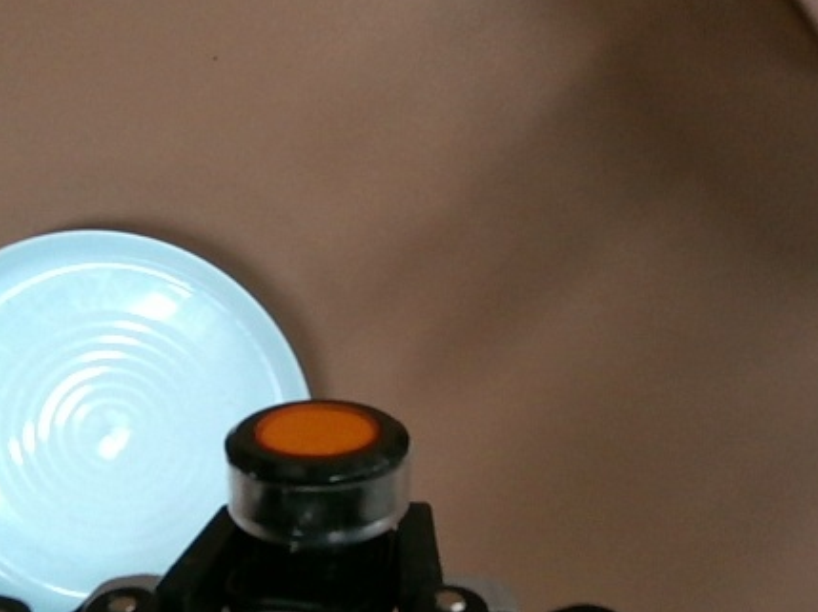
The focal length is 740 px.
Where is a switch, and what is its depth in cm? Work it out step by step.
Location: (315, 464)
Edges: (229, 476), (407, 476)
Apparent size = 407 − 229 = 178 px
Actual size ≈ 2.9 cm
Distance = focal length × actual size / apparent size = 740 × 2.9 / 178 = 12.1 cm
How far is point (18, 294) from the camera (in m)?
0.32
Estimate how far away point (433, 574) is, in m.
0.13
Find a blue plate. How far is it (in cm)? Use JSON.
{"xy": [37, 418], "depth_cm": 32.2}
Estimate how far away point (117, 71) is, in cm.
31.9
